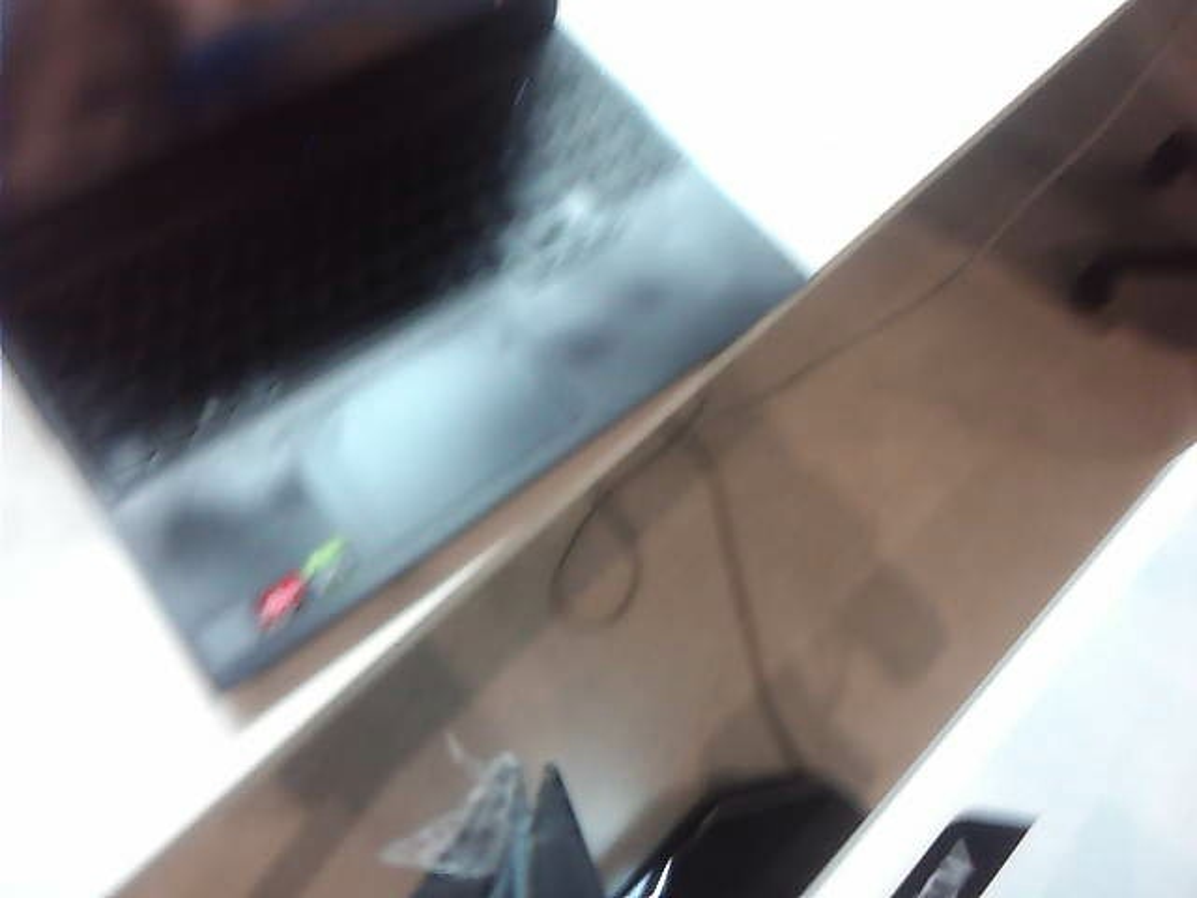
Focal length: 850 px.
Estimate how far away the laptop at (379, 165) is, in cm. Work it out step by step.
Real span ≈ 35.4 cm
Edges: (38, 405), (565, 36)
Span in the image = √((565 - 38)² + (405 - 36)²) = 643 px
Distance = focal length × real span / span in the image = 850 × 35.4 / 643 = 46.8 cm
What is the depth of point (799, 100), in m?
0.552
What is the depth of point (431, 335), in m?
0.422
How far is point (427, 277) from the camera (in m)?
0.436
